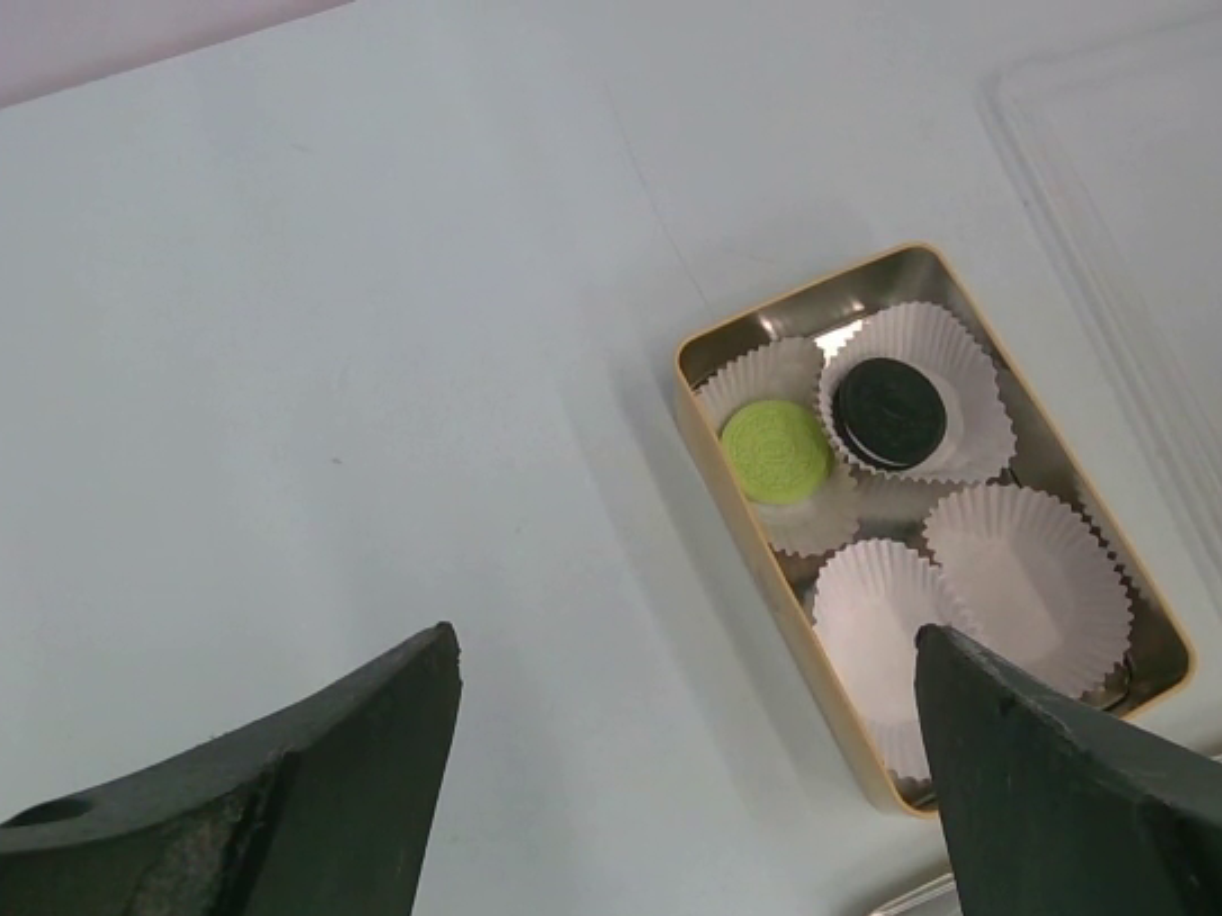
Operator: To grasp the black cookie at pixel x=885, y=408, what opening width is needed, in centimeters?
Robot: 4.6 cm
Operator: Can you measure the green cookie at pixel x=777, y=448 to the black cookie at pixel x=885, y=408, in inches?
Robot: 1.8 in
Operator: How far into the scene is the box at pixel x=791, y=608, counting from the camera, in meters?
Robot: 0.313 m
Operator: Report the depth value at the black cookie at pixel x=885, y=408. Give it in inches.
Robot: 13.7 in
